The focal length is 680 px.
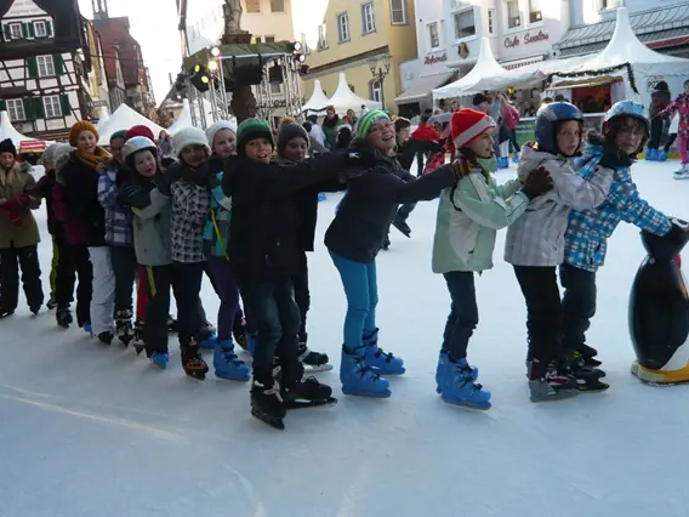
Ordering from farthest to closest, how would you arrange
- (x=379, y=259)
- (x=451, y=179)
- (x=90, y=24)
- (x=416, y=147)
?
(x=90, y=24) > (x=379, y=259) > (x=416, y=147) > (x=451, y=179)

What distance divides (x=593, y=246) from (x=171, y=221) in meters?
2.23

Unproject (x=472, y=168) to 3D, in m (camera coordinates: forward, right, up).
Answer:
(2.94, 0.56, 0.39)

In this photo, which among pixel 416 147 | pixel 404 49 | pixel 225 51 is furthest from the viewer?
pixel 404 49

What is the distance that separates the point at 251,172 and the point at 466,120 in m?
0.96

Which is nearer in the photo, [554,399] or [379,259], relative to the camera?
[554,399]

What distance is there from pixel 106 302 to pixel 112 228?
61 cm

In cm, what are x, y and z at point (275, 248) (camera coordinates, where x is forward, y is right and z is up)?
(303, -31, 5)

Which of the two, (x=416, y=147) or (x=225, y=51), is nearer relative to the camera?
(x=416, y=147)

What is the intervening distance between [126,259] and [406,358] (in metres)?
1.93

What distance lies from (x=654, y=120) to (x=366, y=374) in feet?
35.8

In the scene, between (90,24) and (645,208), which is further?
(90,24)

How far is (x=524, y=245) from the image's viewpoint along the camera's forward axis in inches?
120

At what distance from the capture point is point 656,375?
321 cm

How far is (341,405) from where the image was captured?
331 centimetres

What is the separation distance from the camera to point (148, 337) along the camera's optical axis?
4.08 metres

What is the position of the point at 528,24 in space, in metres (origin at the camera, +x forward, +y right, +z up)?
(23.57, 6.38, 8.11)

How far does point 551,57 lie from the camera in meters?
22.1

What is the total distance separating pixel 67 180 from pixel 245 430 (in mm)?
2276

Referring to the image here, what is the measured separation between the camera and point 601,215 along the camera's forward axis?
3.07m

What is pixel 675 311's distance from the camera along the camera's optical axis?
317 cm

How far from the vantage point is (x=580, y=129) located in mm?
2967

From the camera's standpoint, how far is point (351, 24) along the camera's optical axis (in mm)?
33752
